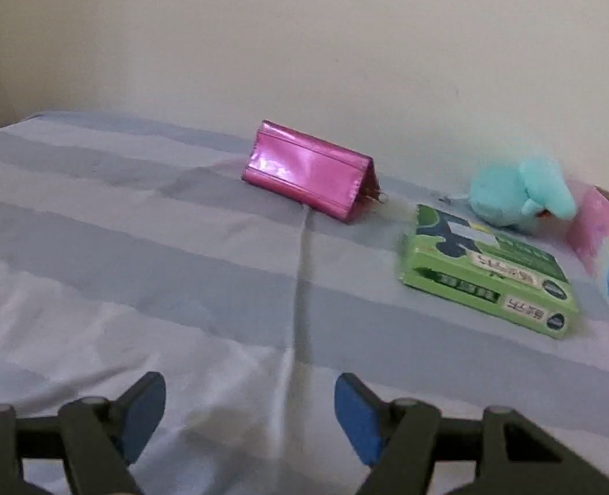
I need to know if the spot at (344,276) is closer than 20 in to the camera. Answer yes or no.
yes
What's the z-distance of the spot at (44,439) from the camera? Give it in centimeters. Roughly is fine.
Close to 8 cm.
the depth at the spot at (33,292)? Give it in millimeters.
Its depth is about 209 mm.
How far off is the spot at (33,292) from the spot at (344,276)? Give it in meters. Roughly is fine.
Approximately 0.18 m.
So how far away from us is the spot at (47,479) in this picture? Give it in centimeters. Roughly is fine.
The depth is 12 cm.
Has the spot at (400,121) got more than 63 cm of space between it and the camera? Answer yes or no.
no
